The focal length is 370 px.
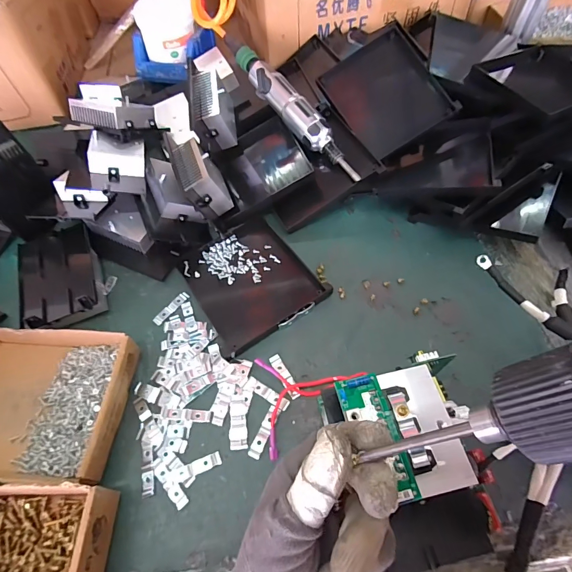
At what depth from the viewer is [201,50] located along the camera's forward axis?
634mm

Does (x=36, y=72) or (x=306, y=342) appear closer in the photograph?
(x=306, y=342)

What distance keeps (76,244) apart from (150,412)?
0.23 m

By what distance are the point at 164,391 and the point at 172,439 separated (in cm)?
4.8

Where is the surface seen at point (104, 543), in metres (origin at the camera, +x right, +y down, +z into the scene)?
(-0.148, 0.210, 0.298)

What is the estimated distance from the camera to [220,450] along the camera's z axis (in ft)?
1.14

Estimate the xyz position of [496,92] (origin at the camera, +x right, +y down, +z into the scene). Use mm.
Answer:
(286, -262, 495)

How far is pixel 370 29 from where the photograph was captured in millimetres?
600

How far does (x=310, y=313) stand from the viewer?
1.368ft

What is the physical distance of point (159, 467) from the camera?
34.1cm

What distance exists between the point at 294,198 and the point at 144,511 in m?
0.39

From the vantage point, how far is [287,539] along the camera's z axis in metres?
0.17

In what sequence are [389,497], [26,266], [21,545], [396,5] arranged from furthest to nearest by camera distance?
[396,5]
[26,266]
[21,545]
[389,497]

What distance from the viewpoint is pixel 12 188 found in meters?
0.45

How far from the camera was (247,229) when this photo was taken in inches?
18.85

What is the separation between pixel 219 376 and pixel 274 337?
2.83 inches

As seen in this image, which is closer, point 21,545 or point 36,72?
point 21,545

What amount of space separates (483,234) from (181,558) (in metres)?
0.48

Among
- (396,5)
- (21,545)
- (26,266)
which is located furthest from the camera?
(396,5)

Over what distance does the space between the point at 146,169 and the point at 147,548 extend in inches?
16.16

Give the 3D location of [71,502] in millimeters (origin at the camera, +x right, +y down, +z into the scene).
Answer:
(-191, 193, 325)

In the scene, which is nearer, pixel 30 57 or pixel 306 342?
pixel 306 342

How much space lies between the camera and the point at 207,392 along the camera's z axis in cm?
37.3
